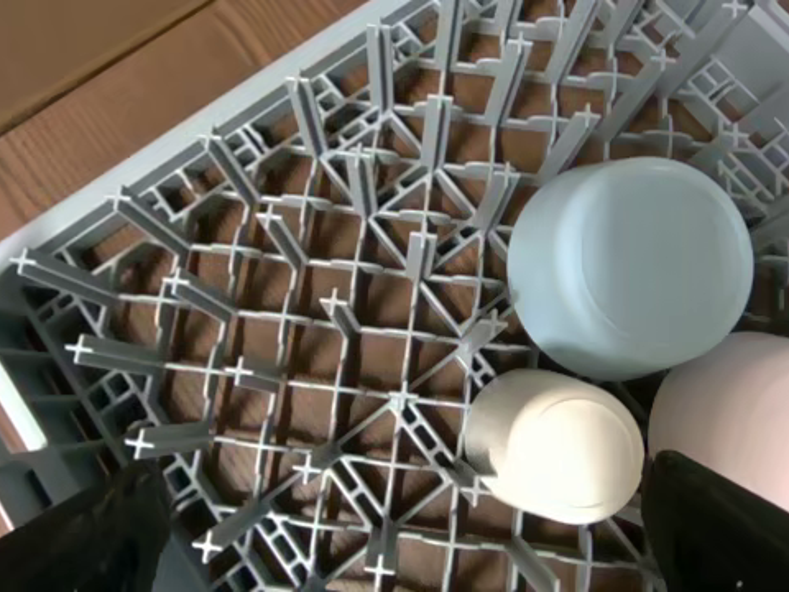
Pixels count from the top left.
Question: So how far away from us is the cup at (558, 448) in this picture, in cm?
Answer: The distance between the lens and the cup at (558, 448) is 22.3 centimeters.

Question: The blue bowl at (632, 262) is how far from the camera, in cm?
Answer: The blue bowl at (632, 262) lies at roughly 24.7 centimeters from the camera.

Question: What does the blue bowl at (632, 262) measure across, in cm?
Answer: The real-world width of the blue bowl at (632, 262) is close to 11.4 centimeters.

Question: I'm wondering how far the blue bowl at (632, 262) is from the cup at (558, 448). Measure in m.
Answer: The 3D distance between the cup at (558, 448) and the blue bowl at (632, 262) comes to 0.093 meters.

